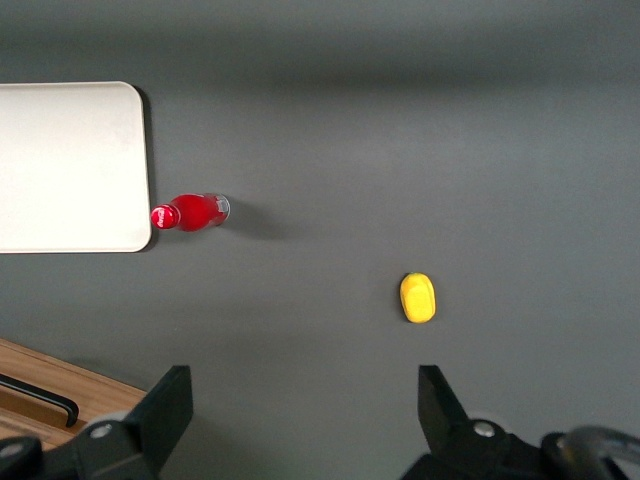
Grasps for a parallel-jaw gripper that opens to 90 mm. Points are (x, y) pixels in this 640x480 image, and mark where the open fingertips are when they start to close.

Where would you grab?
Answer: [[177, 194], [185, 235]]

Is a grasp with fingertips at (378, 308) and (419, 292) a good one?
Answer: No

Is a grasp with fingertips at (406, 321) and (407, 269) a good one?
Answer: Yes

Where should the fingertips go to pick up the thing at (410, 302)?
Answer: [[394, 301], [437, 289]]

